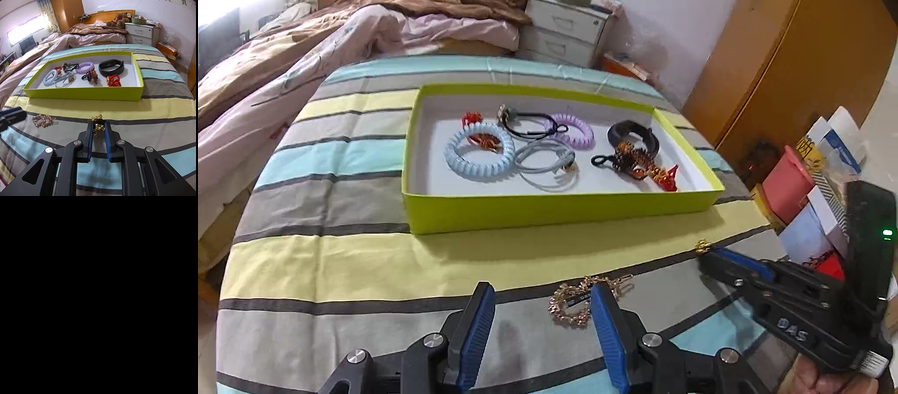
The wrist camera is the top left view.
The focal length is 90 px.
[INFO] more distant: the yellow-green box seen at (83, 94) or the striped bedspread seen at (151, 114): the yellow-green box
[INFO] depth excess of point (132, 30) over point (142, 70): 27.5 in
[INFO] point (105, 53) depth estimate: 9.6 in
